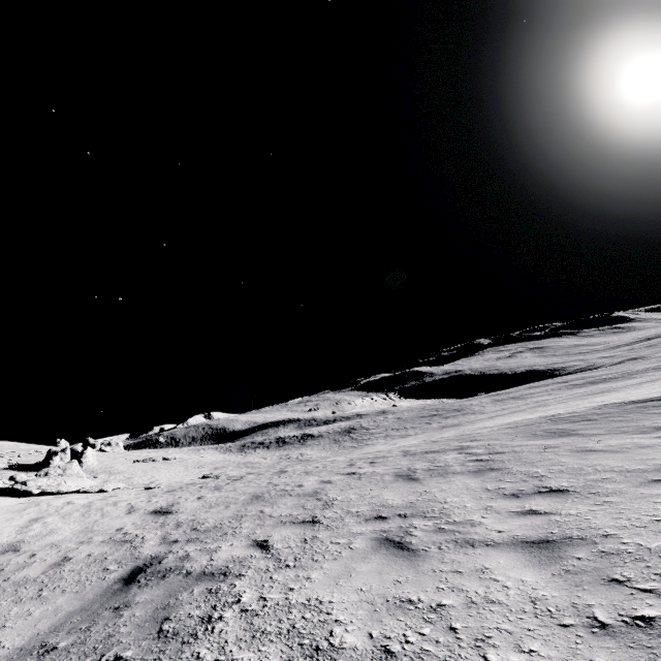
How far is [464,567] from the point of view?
131 inches

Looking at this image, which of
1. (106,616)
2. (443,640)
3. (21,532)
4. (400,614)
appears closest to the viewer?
(443,640)

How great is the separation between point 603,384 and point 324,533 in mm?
58192

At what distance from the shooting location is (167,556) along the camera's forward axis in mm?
5652

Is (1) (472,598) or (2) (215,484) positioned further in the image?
(2) (215,484)

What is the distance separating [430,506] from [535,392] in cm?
6165

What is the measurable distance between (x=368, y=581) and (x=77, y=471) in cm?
2945

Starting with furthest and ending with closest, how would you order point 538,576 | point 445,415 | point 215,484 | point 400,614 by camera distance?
point 445,415, point 215,484, point 538,576, point 400,614

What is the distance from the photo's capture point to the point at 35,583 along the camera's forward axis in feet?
18.2

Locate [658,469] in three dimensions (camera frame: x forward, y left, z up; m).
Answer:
(5.23, -5.19, -2.20)

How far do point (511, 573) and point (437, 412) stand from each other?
61.2 metres

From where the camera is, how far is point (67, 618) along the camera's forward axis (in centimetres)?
427

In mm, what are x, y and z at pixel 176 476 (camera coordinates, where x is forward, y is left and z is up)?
(34344, 16045, -15186)

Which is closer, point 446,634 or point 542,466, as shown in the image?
point 446,634

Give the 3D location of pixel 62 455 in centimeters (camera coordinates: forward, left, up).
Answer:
(3772, 3059, -1432)

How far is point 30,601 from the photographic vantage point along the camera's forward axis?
4.91 meters

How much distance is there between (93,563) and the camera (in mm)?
5992

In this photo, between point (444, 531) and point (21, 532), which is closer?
point (444, 531)

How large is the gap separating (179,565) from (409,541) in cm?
349

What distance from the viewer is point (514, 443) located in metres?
10.5

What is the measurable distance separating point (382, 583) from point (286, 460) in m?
43.3

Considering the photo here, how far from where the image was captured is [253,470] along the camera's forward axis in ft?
114

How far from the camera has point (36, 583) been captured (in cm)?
553
